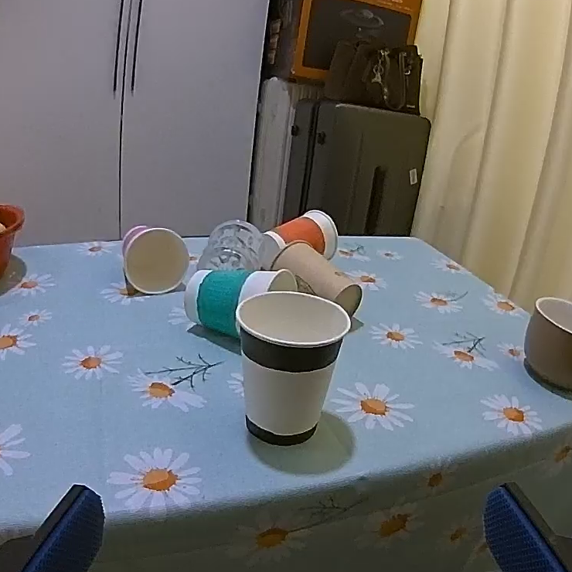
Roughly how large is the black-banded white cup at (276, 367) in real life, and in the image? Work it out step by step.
Real size ≈ 10.6 cm
Edges: (254, 435), (302, 293)
Size in pixels = √((302 - 254)² + (435 - 293)²) = 150 px
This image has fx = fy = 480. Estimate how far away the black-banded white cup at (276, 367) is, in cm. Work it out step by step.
Distance from the camera = focal length · real size / size in pixels = 480 · 10.6 / 150 = 33.9 cm
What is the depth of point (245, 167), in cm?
172.5
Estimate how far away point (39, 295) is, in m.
0.487
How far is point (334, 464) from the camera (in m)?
0.325
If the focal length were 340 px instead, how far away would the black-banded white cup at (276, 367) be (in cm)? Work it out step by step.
Distance from the camera = focal length · real size / size in pixels = 340 · 10.6 / 150 = 24.0 cm
